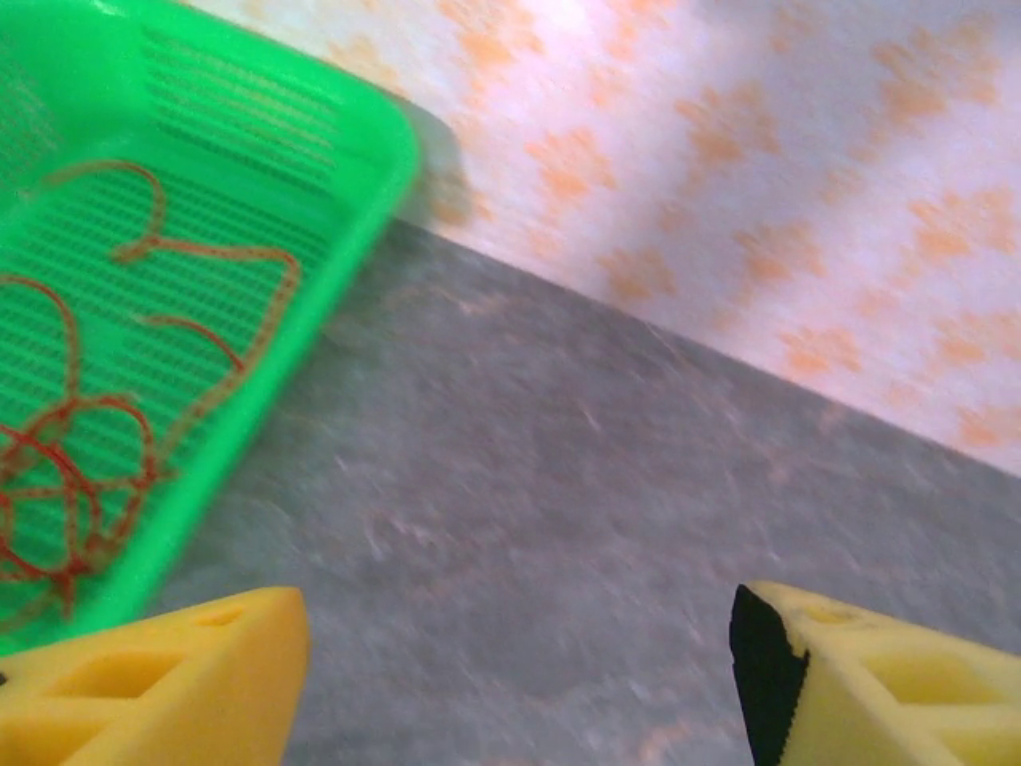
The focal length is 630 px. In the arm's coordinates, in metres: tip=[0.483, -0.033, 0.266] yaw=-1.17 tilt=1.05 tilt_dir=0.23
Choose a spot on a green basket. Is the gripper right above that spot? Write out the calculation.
Green basket: at (367, 176)
Spot straight below the gripper: (367, 730)
Gap right in the picture ≈ -0.042 m
Gap up in the picture ≈ 0.312 m
Picture right, in the arm's axes = (cos(yaw), sin(yaw)) = (cos(-1.17), sin(-1.17)) = (0.390, -0.921)
Picture up, in the arm's axes = (-sin(yaw), cos(yaw)) = (0.921, 0.390)
Move = gap right * picture right + gap up * picture up = -0.042 * (0.390, -0.921) + 0.312 * (0.921, 0.390) = (0.271, 0.160) m
New position = tip + move = (0.483, -0.033) + (0.271, 0.160) = (0.754, 0.127) m
Length of the move = sqrt(0.271^2 + 0.160^2) = 0.315 m
Lined up (within 0.02 m)? 0.315 >= 0.02, so no
